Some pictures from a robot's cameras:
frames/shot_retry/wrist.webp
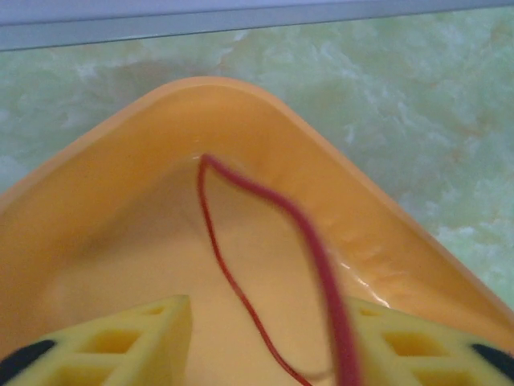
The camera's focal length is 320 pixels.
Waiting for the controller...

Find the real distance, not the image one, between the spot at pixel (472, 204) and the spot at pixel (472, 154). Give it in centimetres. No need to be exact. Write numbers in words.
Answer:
Five centimetres.
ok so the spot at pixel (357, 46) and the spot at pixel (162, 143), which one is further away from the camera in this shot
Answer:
The spot at pixel (357, 46).
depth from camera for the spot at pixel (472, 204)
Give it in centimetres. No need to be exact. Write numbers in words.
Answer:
Twenty-six centimetres.
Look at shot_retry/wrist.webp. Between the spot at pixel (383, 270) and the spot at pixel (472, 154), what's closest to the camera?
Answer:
The spot at pixel (383, 270).
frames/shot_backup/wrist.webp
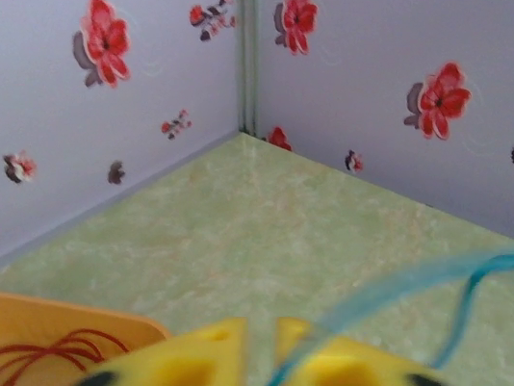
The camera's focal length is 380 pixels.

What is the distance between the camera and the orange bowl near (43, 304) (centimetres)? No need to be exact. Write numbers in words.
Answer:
Thirty-five centimetres.
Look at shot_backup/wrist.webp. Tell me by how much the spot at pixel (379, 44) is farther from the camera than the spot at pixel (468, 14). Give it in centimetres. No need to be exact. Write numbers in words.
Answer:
Nine centimetres.
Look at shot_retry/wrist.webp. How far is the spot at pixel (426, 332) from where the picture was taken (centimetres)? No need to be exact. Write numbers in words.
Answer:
Seven centimetres.
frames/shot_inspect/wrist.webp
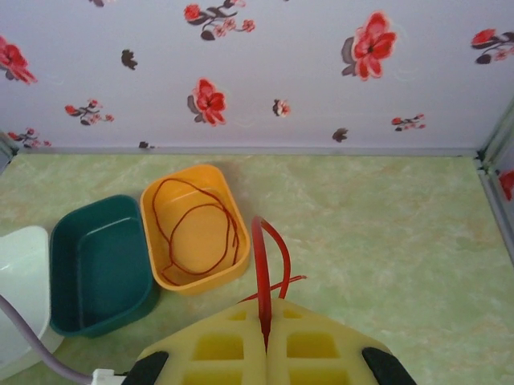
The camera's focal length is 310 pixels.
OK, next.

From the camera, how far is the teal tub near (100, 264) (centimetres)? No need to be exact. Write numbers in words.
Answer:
Fifty-nine centimetres.
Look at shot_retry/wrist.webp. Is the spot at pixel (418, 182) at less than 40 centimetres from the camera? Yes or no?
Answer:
Yes.
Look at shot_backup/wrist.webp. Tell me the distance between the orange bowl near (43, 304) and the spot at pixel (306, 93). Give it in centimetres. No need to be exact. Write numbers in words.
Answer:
Fifty-five centimetres.
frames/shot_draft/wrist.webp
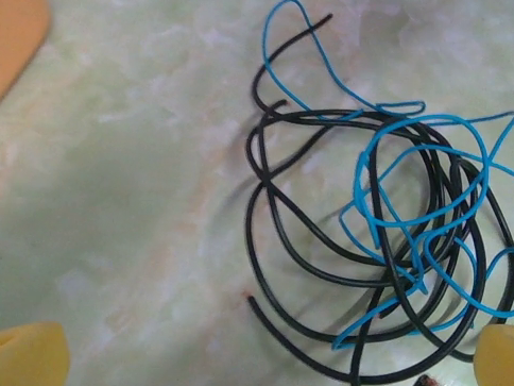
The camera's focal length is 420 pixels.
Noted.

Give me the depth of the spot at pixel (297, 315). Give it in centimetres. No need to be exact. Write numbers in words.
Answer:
Eighteen centimetres.
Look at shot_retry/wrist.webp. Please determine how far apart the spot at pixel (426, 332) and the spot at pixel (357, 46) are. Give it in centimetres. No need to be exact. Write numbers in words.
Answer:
Twenty-eight centimetres.
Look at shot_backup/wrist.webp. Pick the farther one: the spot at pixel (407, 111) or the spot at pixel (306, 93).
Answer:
The spot at pixel (306, 93).
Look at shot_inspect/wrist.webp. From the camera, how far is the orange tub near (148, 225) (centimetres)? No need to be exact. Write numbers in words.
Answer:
Fifty-six centimetres.
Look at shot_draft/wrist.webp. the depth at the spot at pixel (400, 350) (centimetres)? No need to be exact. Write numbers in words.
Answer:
Seventeen centimetres.
